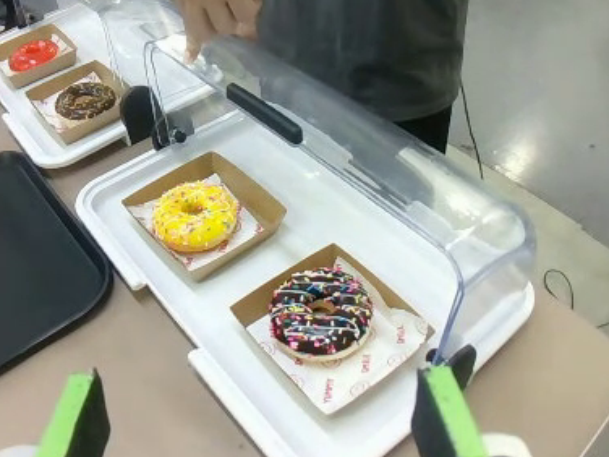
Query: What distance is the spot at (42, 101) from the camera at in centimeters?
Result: Approx. 81.8 centimetres
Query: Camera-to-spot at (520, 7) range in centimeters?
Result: Approx. 283.2 centimetres
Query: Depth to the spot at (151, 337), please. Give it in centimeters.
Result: Approx. 54.5 centimetres
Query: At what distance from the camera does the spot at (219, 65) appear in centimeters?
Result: Approx. 52.4 centimetres
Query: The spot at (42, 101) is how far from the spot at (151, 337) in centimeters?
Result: Approx. 47.9 centimetres
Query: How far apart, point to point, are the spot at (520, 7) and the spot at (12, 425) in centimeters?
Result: Approx. 307.5 centimetres
